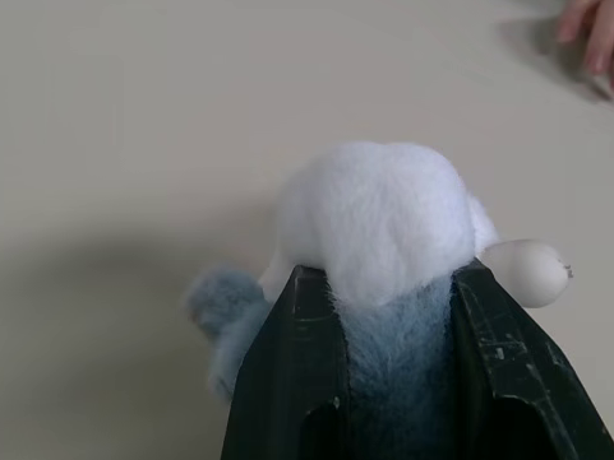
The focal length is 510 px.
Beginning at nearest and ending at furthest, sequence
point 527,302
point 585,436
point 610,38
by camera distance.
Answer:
point 585,436 → point 527,302 → point 610,38

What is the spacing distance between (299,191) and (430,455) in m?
0.047

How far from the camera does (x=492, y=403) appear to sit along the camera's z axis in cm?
6.0

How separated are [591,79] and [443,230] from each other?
0.304 meters

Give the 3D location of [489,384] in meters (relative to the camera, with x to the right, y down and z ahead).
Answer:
(0.022, 0.019, 0.061)

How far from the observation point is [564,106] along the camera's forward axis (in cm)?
28.8

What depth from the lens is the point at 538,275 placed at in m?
0.086

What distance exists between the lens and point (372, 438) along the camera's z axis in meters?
0.070

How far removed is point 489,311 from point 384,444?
0.076ft

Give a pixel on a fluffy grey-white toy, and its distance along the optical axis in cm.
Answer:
[374, 218], 7.8 cm

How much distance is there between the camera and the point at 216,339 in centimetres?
9.7

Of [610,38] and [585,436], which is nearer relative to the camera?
[585,436]

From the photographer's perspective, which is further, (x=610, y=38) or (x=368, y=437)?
(x=610, y=38)

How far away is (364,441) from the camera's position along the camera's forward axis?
0.230 ft

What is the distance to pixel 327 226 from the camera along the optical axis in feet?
0.265

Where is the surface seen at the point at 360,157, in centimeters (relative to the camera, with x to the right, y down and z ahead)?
(0.9, -1.2, 8.5)

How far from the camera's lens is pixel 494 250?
0.091m
